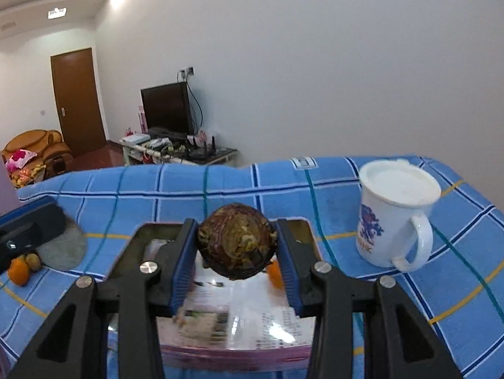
Tell me how wide the dark brown wrinkled fruit is.
approx. 3.8 cm
The shallow pink box at (x=241, y=343) and the white mug at (x=394, y=214): distance?
approx. 17.8 cm
which one closer to camera, the shallow pink box or the dark brown wrinkled fruit?
the dark brown wrinkled fruit
